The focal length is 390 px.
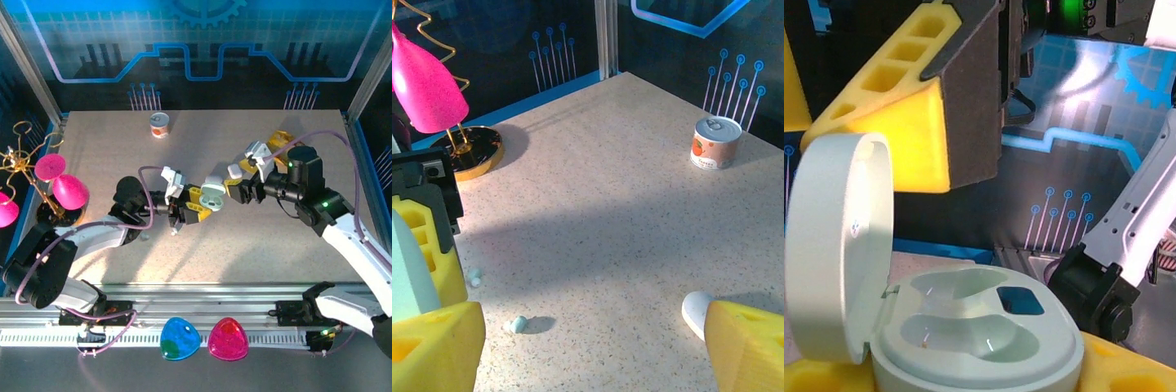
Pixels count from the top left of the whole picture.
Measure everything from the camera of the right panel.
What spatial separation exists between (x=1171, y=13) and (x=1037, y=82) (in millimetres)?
384

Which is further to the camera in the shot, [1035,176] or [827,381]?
[1035,176]

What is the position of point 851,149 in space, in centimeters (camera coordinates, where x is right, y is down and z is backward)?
(-2.0, -0.7, -6.2)

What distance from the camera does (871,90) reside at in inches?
4.31

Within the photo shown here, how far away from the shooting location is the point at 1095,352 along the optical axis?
0.072 metres

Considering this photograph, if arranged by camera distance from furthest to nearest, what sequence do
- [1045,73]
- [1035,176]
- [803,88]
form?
[1035,176] → [1045,73] → [803,88]

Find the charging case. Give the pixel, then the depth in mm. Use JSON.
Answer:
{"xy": [976, 360], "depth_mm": 59}

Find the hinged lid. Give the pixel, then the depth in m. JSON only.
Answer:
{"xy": [839, 249], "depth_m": 0.052}

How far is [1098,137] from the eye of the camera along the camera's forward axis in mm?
709

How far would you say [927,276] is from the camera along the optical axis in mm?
88

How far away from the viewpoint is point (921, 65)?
0.106m

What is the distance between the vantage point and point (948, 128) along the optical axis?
0.360ft

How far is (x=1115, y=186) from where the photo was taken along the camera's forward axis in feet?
2.443

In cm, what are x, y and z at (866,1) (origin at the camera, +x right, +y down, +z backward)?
(-4.5, -7.8, -15.8)

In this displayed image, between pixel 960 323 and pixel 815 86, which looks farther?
pixel 815 86

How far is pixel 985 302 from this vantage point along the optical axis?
0.076 m

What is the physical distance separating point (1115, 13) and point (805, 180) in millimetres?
229

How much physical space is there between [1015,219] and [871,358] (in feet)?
2.229

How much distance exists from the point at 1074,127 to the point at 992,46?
1.987 ft
